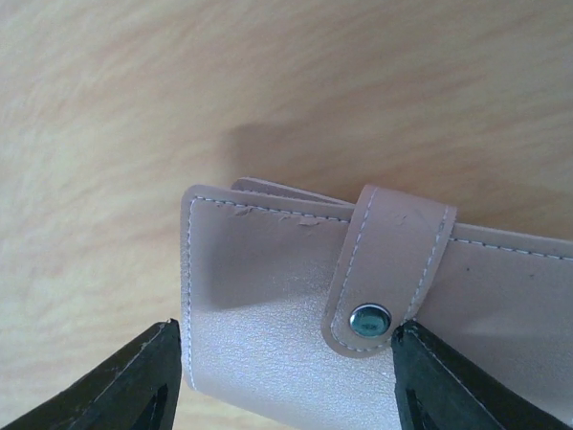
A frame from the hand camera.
Estimate depth: the round metal snap at x=370, y=319. Report lengths in cm. Answer: Measured from the camera, the round metal snap at x=370, y=319 is 9.3 cm away.
What distance is the rounded strap at x=392, y=241 from the camera at (cm)? Answer: The rounded strap at x=392, y=241 lies at roughly 8.9 cm from the camera.
Tell me the distance from the camera to the surface at x=41, y=319. Report lengths in cm. Answer: The distance between the lens and the surface at x=41, y=319 is 17.3 cm.
what depth is the surface at x=246, y=279 at
Report lengths in cm. Answer: The surface at x=246, y=279 lies at roughly 10.5 cm from the camera.
Give me the depth of the surface at x=528, y=176. Report lengths in cm. Answer: The estimated depth of the surface at x=528, y=176 from the camera is 9.0 cm.
